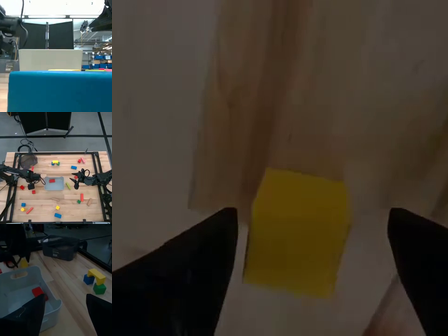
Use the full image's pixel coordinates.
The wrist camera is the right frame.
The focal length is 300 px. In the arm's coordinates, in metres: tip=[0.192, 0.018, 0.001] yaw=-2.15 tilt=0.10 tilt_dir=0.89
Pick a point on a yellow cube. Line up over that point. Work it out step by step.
Yellow cube: at (297, 231)
Going straight down, the gripper lands at: (316, 223)
Offset right in the image ≈ -0.006 m
Offset up in the image ≈ 0.009 m (measured in the arm's xy plane; from this camera angle, the point appears below the landing spot)
Image right, in the arm's axes = (cos(yaw), sin(yaw)) = (cos(-2.15), sin(-2.15)) = (-0.547, -0.837)
Image up, in the arm's axes = (-sin(yaw), cos(yaw)) = (0.837, -0.547)
Move = offset right × image right + offset up × image up = -0.006 × (-0.547, -0.837) + 0.009 × (0.837, -0.547) = (0.011, 0.000) m
Target = tip + move = (0.192, 0.018) + (0.011, 0.000) = (0.203, 0.018) m
Length of the move = √(0.011² + 0.000²) = 0.011 m
Already lined up (within 0.02 m)? 0.011 < 0.02, so yes
